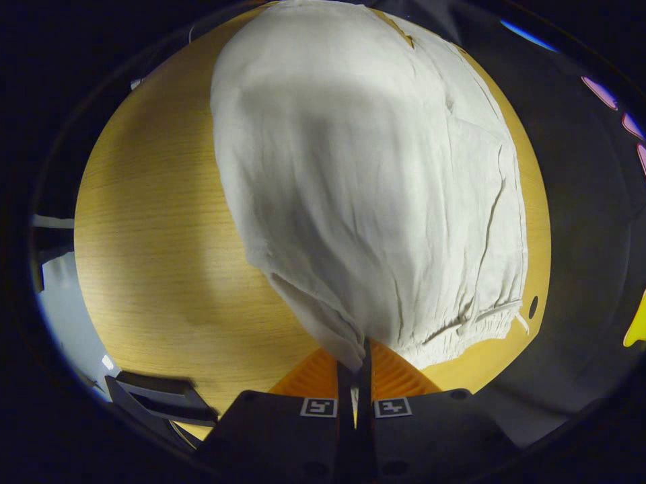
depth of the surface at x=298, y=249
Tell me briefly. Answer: Approximately 4.9 inches.
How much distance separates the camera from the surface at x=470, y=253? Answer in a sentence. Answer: It's 6.6 inches away.
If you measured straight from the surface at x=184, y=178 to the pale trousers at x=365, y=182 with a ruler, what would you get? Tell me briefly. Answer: Roughly 4.5 inches in a straight line.
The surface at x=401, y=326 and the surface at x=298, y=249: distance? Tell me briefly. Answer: About 4.1 inches, straight-line.
